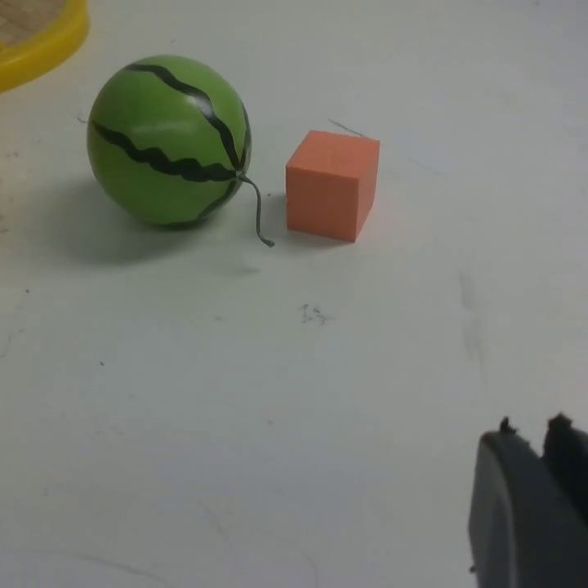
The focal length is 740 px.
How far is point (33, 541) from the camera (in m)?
0.244
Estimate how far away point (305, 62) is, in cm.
49.1
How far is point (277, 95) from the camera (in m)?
0.460
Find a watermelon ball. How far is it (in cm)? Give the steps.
Pixel: (170, 133)
Edge pixels: (169, 55), (169, 224)
Size in pixels = 224 - 55 = 169 px
Actual size ≈ 7.5 cm
Depth = focal length · actual size / size in pixels = 740 · 7.5 / 169 = 32.8 cm
